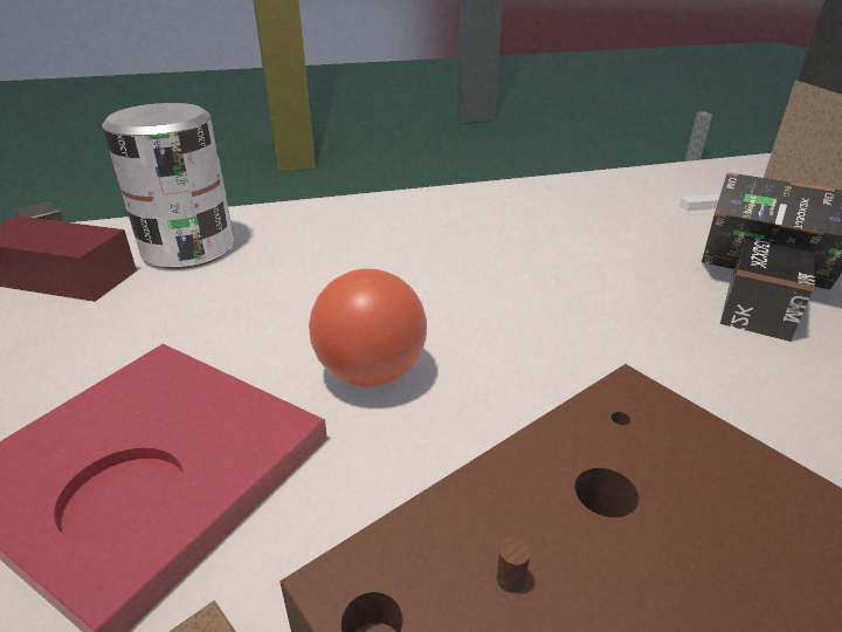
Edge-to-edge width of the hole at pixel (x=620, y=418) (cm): 0.8
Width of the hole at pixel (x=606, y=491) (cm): 2.3
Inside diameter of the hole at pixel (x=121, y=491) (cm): 5.3
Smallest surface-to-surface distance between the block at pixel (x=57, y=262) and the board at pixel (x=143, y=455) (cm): 10.4
